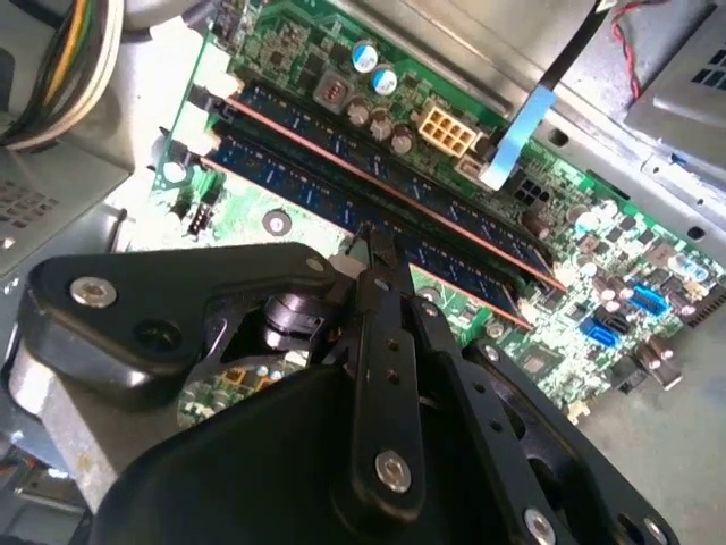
farther from camera (the spot at (388,319) vs the spot at (581,372)) = the spot at (581,372)
the spot at (487,303) distance from lens = 17 cm
the spot at (230,262) camera range = 10 cm
deeper of the spot at (546,292) and the spot at (376,349) = the spot at (546,292)
